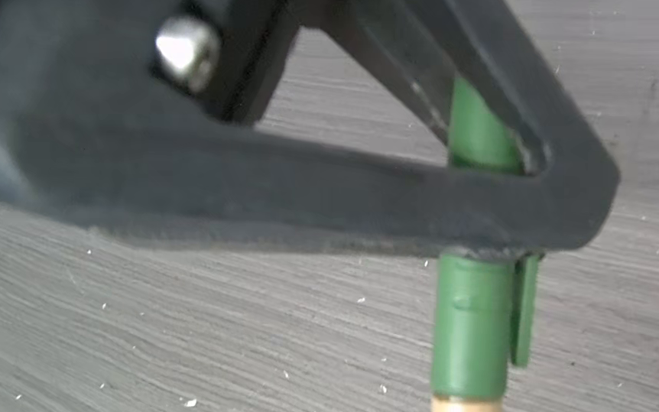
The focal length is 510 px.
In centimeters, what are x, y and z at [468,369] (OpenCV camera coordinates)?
(2.1, 2.4, 7.6)

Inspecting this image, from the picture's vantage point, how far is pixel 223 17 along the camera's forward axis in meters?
0.065

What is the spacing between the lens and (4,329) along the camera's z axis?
441 millimetres

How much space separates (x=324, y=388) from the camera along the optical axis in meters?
0.282

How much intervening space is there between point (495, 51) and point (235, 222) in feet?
0.142

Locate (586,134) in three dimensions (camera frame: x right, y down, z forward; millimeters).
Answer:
(42, -11, 78)

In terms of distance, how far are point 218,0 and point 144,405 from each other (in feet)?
1.045

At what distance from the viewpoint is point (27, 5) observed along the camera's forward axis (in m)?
0.059

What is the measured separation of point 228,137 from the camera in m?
0.063

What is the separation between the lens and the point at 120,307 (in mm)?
394

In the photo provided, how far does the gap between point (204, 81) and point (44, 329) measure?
409 millimetres

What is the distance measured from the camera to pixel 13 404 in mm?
393

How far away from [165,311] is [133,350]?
0.029 metres

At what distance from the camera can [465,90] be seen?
0.081m

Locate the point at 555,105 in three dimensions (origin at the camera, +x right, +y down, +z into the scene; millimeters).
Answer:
(36, -15, 77)

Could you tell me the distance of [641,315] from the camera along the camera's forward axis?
217mm
